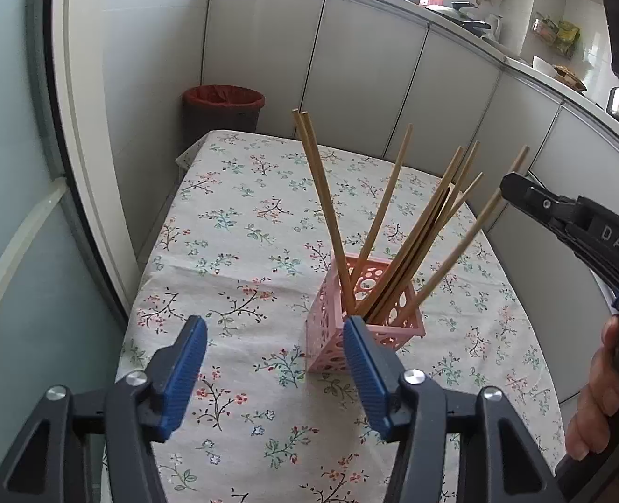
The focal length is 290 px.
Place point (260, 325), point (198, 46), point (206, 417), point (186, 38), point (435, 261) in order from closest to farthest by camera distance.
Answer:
point (206, 417) < point (260, 325) < point (435, 261) < point (186, 38) < point (198, 46)

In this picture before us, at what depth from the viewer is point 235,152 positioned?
0.49m

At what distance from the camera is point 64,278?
0.21 meters

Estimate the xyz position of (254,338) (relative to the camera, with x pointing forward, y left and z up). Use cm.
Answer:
(27.5, 5.4, -8.7)

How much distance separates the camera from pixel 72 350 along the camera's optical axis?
0.23 m

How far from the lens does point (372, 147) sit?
1157 millimetres

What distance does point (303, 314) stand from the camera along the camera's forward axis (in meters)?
0.31

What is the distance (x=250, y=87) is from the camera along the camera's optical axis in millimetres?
934

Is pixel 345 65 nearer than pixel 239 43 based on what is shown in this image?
No

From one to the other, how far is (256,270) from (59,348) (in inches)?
9.62

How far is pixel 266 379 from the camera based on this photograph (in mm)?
249

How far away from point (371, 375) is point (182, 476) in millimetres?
204

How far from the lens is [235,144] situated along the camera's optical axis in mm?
504

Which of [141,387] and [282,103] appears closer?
[141,387]

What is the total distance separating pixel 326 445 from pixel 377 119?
1.13 m

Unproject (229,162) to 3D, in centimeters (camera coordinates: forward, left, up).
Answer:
(46.3, 13.5, 15.4)

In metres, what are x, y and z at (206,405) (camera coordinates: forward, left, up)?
(0.214, 0.086, -0.136)

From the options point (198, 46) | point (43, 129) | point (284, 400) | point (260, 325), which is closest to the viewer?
point (43, 129)

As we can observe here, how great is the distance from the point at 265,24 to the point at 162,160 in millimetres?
603

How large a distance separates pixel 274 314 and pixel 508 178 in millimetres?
251

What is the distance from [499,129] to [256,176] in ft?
3.58

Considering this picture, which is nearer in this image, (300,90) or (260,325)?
(260,325)

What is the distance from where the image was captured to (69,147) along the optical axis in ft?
0.54
